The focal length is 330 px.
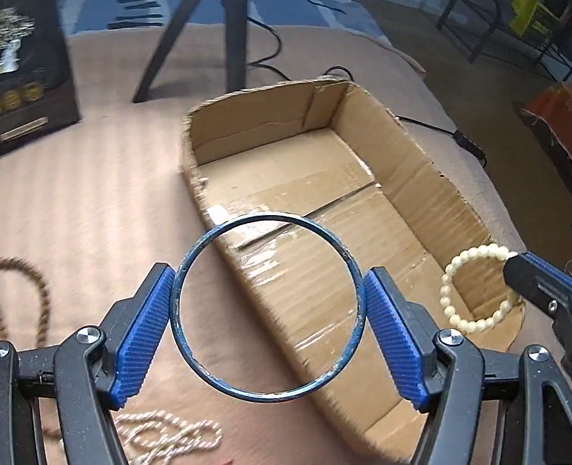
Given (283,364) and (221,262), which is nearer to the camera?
(283,364)

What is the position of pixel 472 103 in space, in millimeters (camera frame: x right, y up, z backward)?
(802, 510, -1153)

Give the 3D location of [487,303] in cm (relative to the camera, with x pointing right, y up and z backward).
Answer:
(17.1, -6.6, -23.9)

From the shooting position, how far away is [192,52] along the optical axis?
329mm

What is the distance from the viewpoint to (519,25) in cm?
128.5

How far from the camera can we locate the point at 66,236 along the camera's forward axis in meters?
0.203

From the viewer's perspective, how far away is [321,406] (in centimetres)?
18.9

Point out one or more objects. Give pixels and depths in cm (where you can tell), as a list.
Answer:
- white pearl strand (168,442)
- blue metal bangle (213,378)
- tripod (232,1): 19.3 cm
- bracelet (454,275)
- open cardboard box (426,162): 25.2 cm

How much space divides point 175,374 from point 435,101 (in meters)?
0.467

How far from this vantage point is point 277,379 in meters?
0.203

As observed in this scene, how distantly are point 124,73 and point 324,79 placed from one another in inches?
8.29

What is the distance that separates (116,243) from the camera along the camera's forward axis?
215mm

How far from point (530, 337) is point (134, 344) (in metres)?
0.376

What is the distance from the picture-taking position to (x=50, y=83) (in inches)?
7.67

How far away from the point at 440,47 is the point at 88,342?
1799mm

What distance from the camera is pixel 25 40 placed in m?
0.160

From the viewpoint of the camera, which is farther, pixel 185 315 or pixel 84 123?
pixel 84 123

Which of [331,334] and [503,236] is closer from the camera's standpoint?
[331,334]
